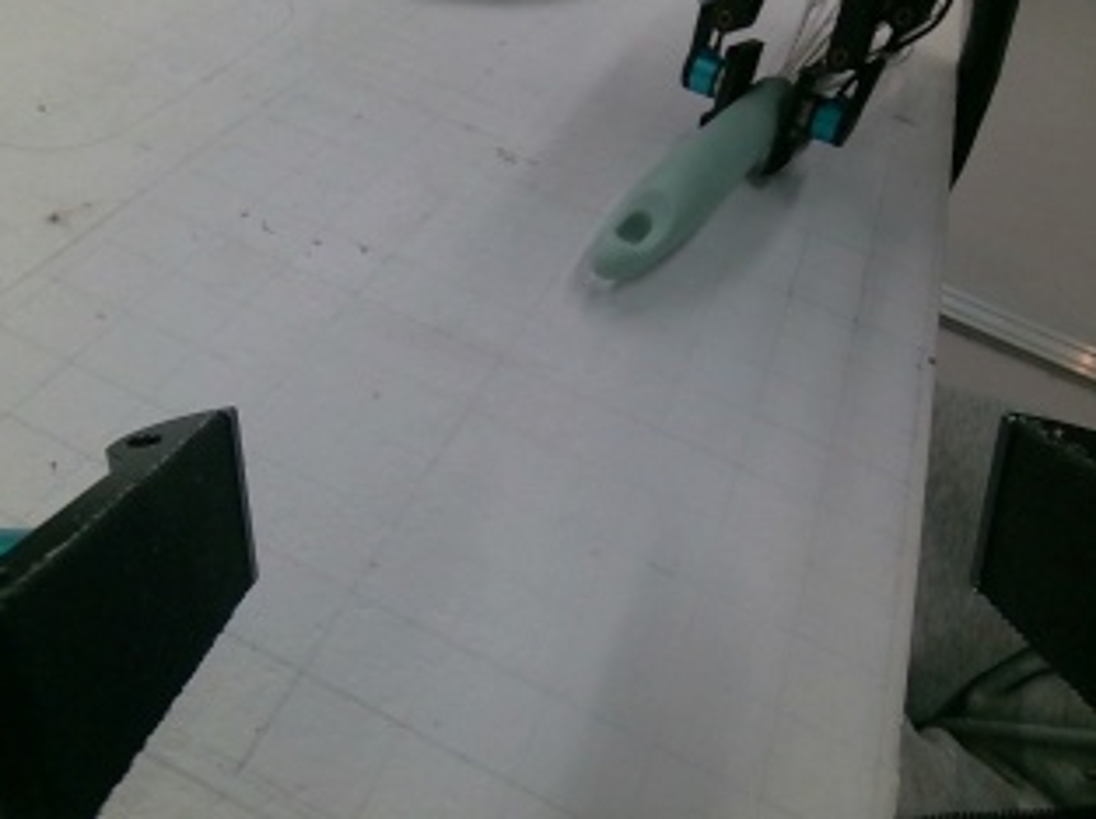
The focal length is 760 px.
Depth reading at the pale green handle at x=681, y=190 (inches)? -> Roughly 10 in.
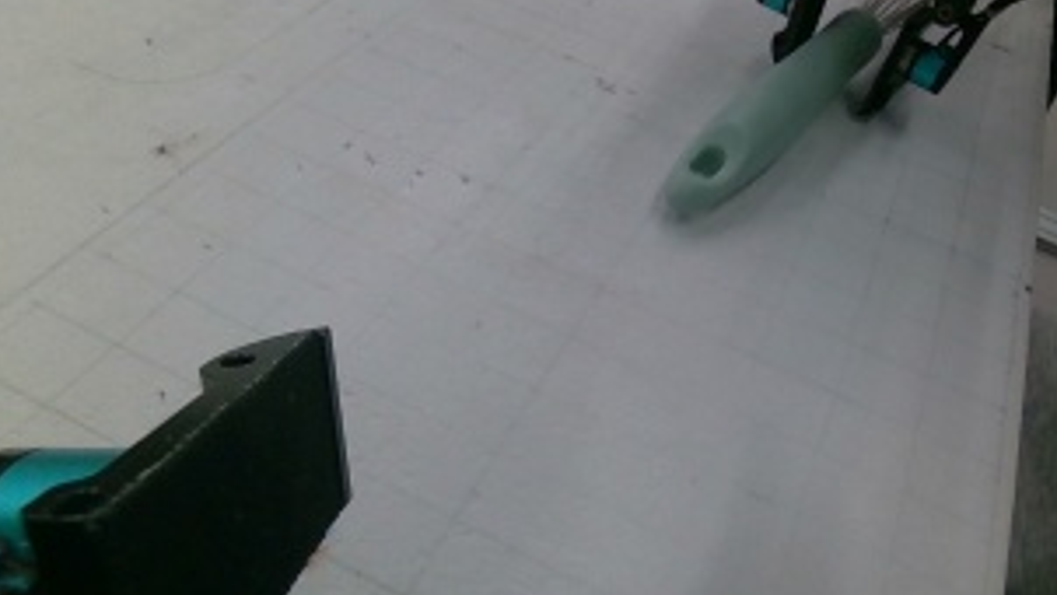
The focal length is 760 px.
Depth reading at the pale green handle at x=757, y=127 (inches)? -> Roughly 10 in.
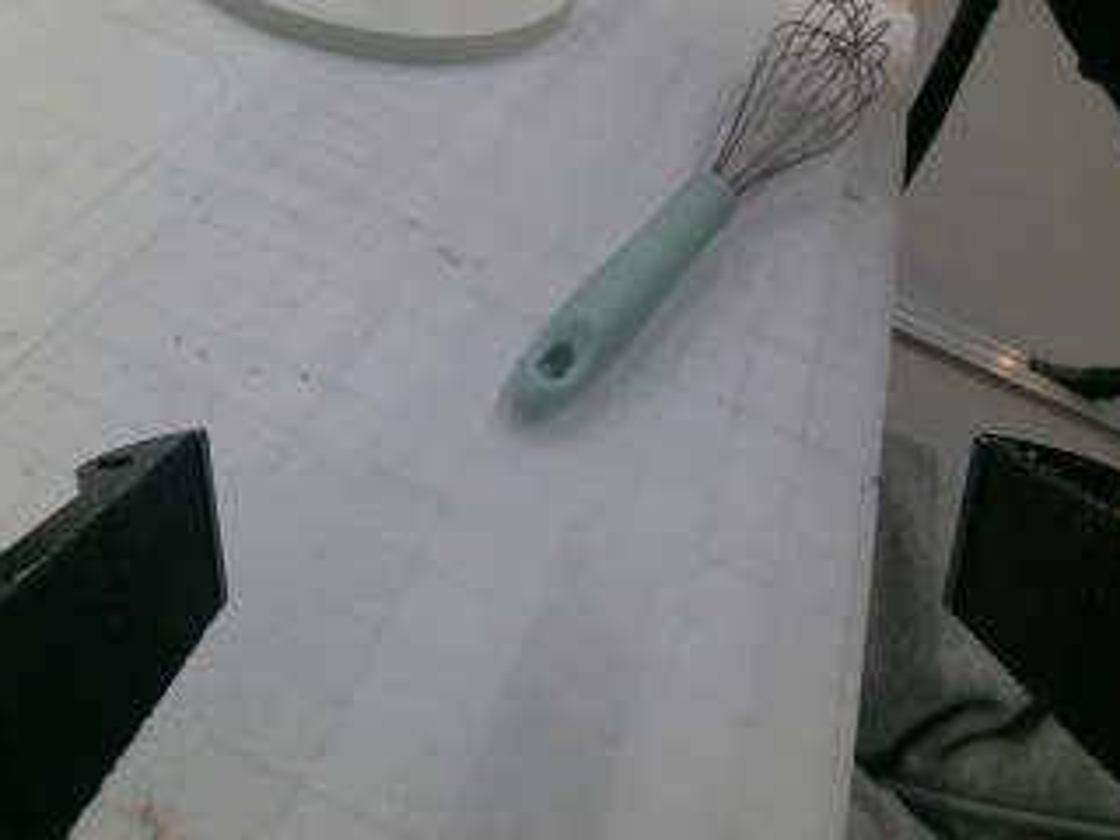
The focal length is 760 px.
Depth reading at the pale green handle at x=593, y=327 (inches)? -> Roughly 9 in.
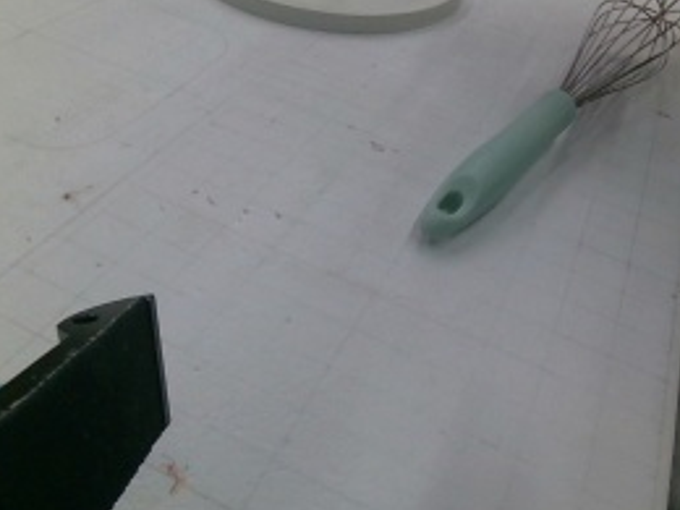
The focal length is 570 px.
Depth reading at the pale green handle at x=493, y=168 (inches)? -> Roughly 10 in.
